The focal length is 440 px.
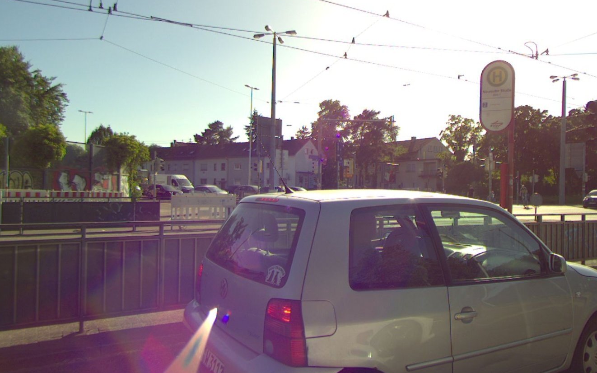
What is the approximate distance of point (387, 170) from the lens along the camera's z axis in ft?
222

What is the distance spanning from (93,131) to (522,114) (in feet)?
189

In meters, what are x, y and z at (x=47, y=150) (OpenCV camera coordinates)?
(-12.32, -1.71, 21.96)

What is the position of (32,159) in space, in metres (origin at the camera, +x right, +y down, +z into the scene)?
(-13.02, -1.27, 21.94)

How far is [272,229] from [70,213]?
449 inches

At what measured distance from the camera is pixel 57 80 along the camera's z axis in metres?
46.0

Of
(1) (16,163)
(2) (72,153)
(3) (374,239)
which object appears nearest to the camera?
(3) (374,239)

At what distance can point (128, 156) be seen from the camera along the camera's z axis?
30.2m

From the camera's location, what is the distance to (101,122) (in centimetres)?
3540

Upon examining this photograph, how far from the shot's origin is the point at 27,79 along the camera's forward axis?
43.5 metres

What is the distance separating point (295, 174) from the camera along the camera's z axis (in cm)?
7570

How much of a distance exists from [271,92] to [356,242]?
29.8 metres

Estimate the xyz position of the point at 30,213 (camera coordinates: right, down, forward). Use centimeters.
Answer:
(-718, 70, 1201)

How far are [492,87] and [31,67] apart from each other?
49.3 m

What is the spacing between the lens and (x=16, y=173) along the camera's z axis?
843 inches

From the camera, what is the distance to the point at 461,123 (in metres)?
70.7

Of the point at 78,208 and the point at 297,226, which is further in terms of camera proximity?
the point at 78,208

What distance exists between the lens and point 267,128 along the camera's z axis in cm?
3263

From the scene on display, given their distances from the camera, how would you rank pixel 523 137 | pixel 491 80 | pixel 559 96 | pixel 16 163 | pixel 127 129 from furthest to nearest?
1. pixel 523 137
2. pixel 559 96
3. pixel 127 129
4. pixel 16 163
5. pixel 491 80

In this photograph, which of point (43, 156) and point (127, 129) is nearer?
point (43, 156)

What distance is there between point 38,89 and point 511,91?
49.8m

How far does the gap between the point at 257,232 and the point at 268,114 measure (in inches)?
1188
